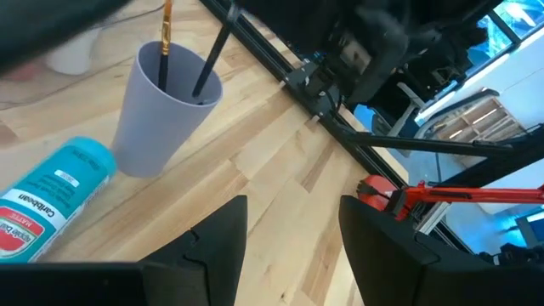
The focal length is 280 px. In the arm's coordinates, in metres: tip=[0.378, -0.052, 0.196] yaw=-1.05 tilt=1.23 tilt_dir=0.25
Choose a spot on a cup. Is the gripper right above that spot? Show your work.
Cup: pixel (161, 110)
Spot straight below the gripper: below the image
Gap right in the image ~ -0.058 m
Gap up in the image ~ 0.120 m
Image right, in the arm's axes = (cos(yaw), sin(yaw)) = (cos(-1.05), sin(-1.05)) = (0.498, -0.867)
Image up, in the arm's axes = (-sin(yaw), cos(yaw)) = (0.867, 0.498)
Move = gap right * image right + gap up * image up = -0.058 * (0.498, -0.867) + 0.120 * (0.867, 0.498) = (0.075, 0.110) m
New position = tip + move = (0.378, -0.052) + (0.075, 0.110) = (0.453, 0.058) m
Length of the move = sqrt(0.075**2 + 0.110**2) = 0.133 m
Lined up (within 0.02 m)? 0.133 >= 0.02, so no
